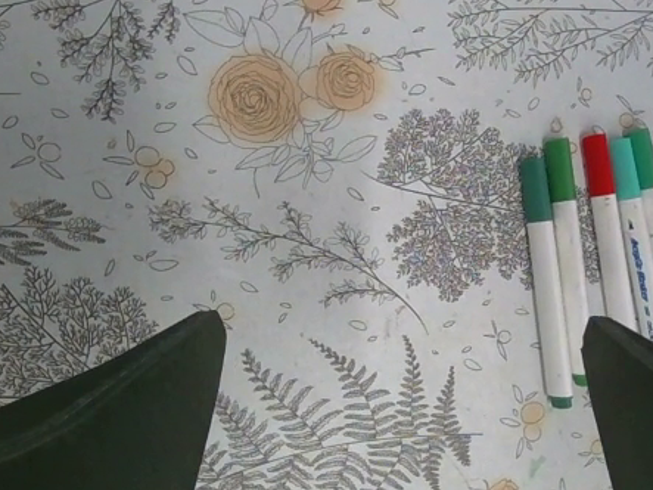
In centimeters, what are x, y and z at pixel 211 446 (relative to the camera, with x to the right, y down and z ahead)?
(-4.8, 8.7, 28.1)

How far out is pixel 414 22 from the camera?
29.1 centimetres

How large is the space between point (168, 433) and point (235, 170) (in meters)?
0.173

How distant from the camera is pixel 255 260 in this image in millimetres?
282

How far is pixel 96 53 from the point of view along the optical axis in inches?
10.71

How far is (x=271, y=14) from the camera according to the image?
282mm

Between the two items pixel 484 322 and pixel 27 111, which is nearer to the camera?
pixel 27 111

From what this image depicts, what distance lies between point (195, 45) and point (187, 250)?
0.086 meters

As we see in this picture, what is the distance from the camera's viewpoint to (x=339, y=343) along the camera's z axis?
28.8cm

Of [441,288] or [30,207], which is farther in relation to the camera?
[441,288]

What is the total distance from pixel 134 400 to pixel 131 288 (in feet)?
0.577

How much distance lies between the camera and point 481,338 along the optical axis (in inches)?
11.73

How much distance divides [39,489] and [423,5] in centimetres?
26.6

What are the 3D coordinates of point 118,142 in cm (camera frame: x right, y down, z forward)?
(-8.4, -4.2, 27.4)

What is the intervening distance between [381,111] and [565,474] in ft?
0.661

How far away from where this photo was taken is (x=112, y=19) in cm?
27.3

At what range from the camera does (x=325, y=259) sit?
0.940 feet

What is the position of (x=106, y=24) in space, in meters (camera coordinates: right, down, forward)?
(-0.088, -0.090, 0.272)

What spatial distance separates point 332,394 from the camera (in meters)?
0.288

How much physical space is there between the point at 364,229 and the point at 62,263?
0.410 feet
